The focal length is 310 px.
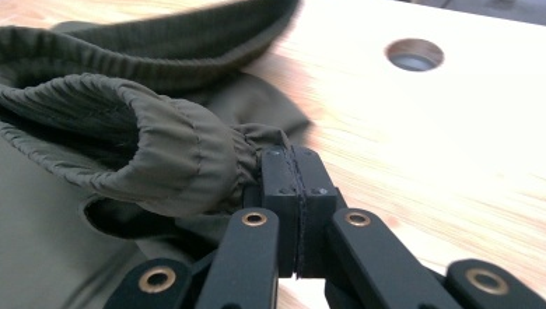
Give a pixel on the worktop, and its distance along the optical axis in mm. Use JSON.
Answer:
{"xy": [420, 158], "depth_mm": 206}

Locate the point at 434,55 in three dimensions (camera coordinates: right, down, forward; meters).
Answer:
(0.142, -0.088, 0.271)

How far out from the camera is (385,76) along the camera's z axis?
0.257 m

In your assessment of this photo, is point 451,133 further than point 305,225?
Yes

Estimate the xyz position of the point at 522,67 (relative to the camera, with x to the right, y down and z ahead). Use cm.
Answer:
(19.9, -6.9, 24.8)

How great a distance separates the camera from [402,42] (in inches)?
11.25

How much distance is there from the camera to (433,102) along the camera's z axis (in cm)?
23.5

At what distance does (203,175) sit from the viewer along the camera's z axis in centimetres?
9.8

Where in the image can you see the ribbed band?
(178,48)

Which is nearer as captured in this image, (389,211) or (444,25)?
(389,211)

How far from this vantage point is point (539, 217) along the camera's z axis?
176mm

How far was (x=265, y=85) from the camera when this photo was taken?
257 mm

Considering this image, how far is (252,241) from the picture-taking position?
63 millimetres

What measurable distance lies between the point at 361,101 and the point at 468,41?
4.89 inches

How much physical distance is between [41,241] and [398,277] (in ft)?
0.715

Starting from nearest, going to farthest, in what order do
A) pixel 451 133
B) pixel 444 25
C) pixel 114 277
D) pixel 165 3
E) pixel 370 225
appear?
pixel 370 225
pixel 114 277
pixel 451 133
pixel 444 25
pixel 165 3

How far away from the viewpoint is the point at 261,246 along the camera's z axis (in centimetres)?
6.1

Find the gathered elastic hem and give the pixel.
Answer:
(178, 153)

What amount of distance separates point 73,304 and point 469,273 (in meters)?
0.189

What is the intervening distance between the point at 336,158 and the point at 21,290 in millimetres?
208
